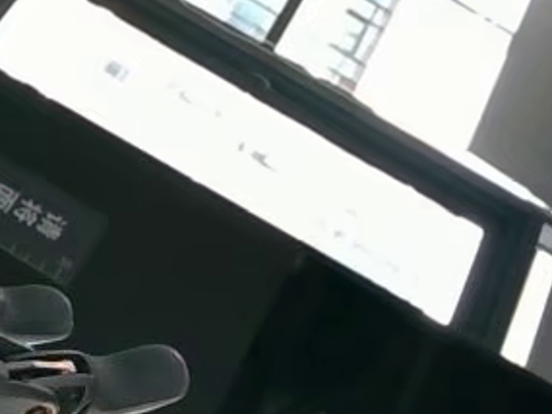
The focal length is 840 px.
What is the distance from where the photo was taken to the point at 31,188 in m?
0.439

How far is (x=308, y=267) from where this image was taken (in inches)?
18.33

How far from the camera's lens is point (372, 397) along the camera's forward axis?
0.451 metres

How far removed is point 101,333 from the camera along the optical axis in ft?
1.401

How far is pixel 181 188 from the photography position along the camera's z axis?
461 mm

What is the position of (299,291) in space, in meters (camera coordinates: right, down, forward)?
(0.011, 0.045, 0.460)

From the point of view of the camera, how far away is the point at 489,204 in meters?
2.812

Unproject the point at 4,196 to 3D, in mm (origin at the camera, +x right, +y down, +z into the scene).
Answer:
(-146, -6, 434)

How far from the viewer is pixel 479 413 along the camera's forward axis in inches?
18.18

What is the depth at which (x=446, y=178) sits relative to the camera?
2806 mm

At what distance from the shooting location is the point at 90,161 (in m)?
0.453
